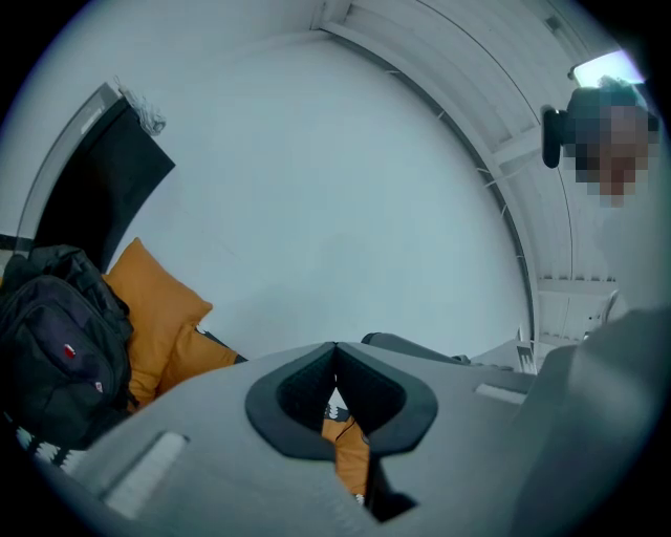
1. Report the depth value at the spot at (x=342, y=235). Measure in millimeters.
678 mm
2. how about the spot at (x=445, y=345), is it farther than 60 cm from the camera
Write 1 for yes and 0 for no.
1
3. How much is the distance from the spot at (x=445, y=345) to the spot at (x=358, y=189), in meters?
1.121 m
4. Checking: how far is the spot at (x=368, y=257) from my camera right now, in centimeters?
71.2 cm
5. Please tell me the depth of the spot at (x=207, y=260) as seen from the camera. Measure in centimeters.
50.3 cm
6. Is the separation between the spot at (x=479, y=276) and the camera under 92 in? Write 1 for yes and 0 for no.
1
